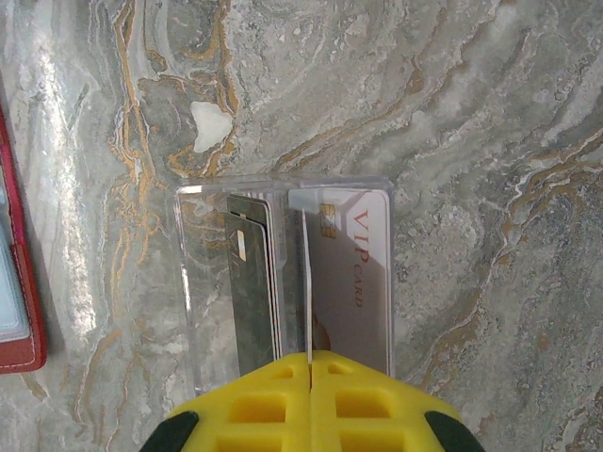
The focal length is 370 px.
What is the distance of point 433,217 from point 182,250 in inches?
4.56

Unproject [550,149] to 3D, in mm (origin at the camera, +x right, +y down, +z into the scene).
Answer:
(112, -35, 165)

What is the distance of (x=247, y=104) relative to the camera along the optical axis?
6.21 inches

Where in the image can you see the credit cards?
(353, 273)

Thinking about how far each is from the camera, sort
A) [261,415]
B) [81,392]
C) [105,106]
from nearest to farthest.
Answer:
[261,415], [105,106], [81,392]

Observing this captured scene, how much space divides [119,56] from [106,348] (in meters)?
0.133

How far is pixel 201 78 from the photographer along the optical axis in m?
0.155

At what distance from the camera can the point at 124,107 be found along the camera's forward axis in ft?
0.513

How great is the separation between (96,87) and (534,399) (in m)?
0.255

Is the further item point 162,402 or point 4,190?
point 162,402

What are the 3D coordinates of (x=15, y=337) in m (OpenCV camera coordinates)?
(-0.130, 0.050, 0.164)

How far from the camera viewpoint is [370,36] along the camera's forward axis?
15.5 cm

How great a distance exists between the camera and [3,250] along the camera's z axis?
0.160 metres

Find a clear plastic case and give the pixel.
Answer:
(203,282)

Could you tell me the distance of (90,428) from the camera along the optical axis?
180mm

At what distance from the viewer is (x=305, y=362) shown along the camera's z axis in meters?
0.082

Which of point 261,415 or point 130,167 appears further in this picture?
point 130,167

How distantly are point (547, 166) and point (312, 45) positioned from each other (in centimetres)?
11.9

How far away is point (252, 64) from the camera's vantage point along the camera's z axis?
15.5cm
